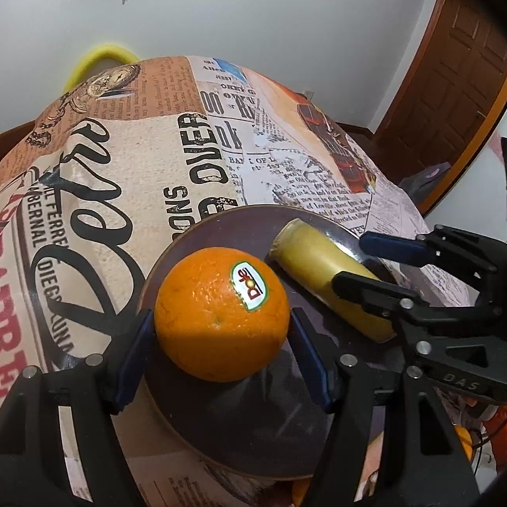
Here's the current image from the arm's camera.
[INFO] width of the orange at <222, 315>: 59 millimeters
[INFO] the orange at <222, 315> distance to camera: 89 millimeters
[INFO] distance from the dark plate at <261, 425> to the orange at <222, 315>: 77 millimeters
